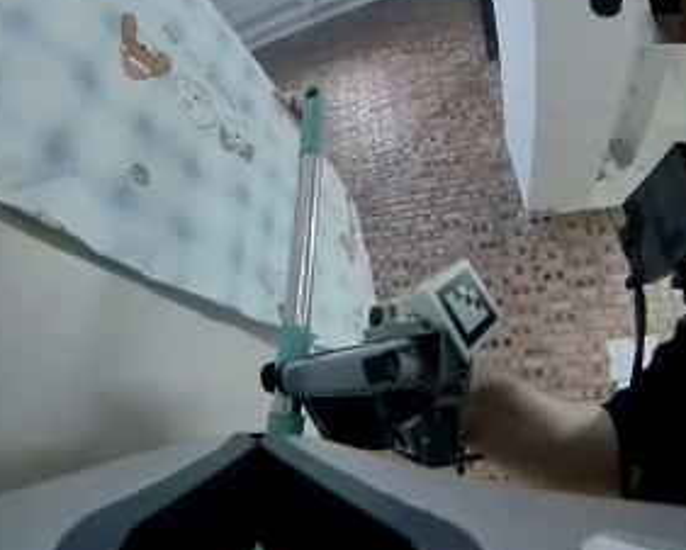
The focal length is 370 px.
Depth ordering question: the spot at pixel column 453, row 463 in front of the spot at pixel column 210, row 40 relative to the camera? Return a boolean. true
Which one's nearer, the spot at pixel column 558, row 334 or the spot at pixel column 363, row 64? the spot at pixel column 558, row 334
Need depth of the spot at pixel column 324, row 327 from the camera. 65.4 cm
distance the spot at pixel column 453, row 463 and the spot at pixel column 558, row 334 223.0 cm
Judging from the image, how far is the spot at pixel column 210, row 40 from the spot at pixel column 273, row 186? 22.6 cm
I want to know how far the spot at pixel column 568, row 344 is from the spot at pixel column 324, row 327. 204.1 cm
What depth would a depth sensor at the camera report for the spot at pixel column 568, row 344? 212.2 cm
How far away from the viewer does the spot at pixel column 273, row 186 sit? 53.1 cm
